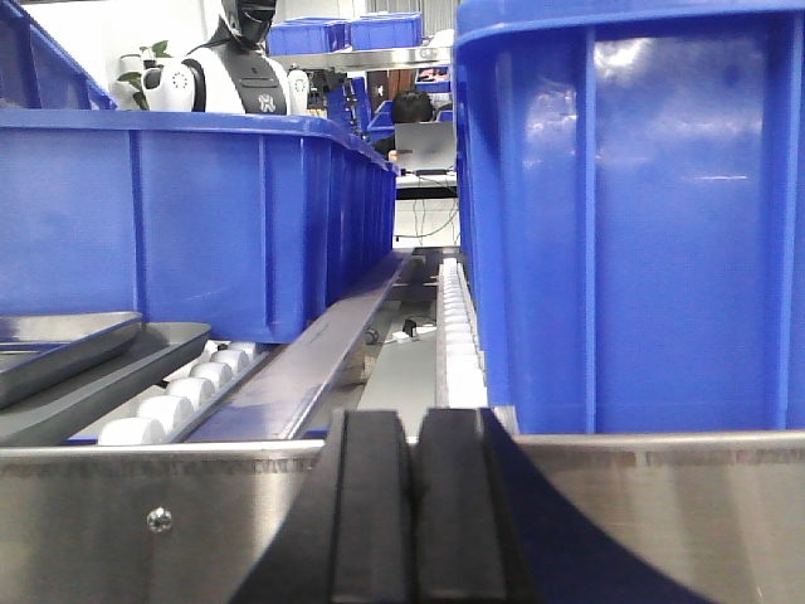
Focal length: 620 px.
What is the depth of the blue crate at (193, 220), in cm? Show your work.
Physical size ≈ 15.6 cm
Edges: (191, 319), (196, 113)
Apparent size = √((196 − 191)² + (319 − 113)²) = 206 px
Depth = focal length × physical size ÷ apparent size = 620 × 15.6 ÷ 206 = 47.0 cm
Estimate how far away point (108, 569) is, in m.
0.21
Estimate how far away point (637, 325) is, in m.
0.22
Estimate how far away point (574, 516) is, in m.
0.08
